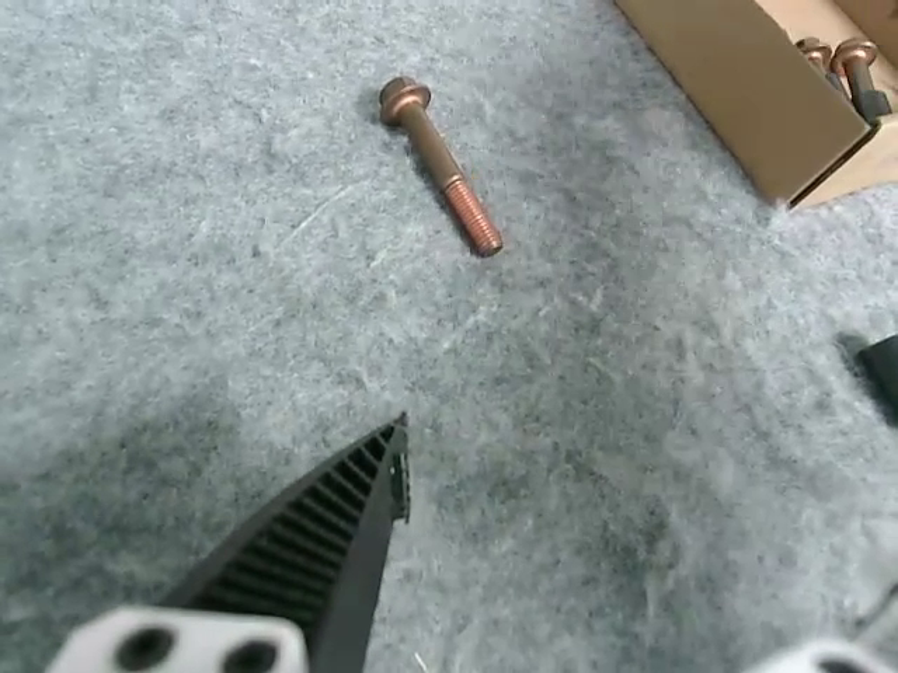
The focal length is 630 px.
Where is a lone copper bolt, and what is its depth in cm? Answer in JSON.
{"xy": [439, 164], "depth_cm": 23.2}
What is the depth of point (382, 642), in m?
0.160
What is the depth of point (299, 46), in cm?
25.9
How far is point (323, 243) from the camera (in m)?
0.212
